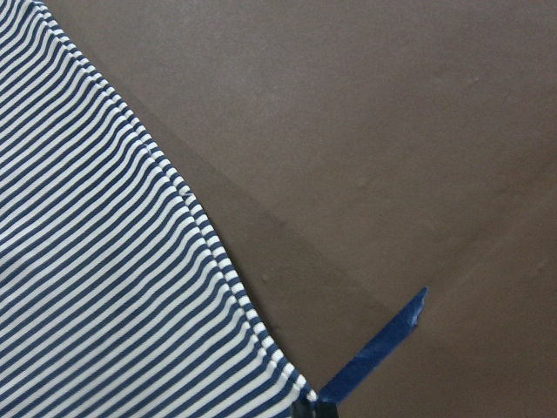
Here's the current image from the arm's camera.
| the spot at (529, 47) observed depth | 19.6 centimeters. |
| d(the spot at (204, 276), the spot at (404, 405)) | 10.9 centimeters. |
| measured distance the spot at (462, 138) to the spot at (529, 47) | 5.6 centimeters. |
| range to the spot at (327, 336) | 19.1 centimeters. |
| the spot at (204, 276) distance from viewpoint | 19.5 centimeters. |
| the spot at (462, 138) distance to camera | 19.4 centimeters. |
